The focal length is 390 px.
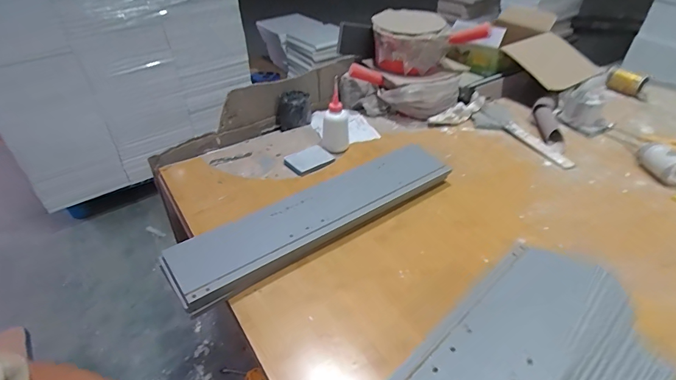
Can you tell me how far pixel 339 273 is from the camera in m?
0.628

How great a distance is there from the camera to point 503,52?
3.661 feet

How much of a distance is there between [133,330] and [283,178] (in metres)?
0.974

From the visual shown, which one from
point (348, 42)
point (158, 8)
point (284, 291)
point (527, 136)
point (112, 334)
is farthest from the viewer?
point (158, 8)

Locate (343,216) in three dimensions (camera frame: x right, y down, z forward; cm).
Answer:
(1.0, 4.7, 68.7)

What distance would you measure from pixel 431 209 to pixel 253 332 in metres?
0.400

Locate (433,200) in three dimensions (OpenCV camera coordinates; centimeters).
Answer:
(19.1, 2.1, 77.8)

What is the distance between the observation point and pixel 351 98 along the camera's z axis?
110.5 cm

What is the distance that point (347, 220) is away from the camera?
2.249 feet

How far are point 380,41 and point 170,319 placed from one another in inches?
45.82

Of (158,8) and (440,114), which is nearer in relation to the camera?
(440,114)

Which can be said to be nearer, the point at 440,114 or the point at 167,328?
the point at 440,114

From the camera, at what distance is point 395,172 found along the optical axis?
0.780 meters

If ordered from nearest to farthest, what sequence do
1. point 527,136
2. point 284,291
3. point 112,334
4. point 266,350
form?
point 266,350, point 284,291, point 527,136, point 112,334

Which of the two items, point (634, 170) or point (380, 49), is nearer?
point (634, 170)

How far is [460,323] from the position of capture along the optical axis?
0.430 m

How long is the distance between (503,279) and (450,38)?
713mm

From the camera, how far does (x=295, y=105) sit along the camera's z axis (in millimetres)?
981

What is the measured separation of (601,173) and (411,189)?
1.460 ft

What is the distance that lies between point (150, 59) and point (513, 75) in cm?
137.5

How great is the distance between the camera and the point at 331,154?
0.902 metres

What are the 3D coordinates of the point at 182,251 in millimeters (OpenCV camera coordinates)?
(-249, 98, 624)

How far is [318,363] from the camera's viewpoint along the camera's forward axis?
1.745 feet
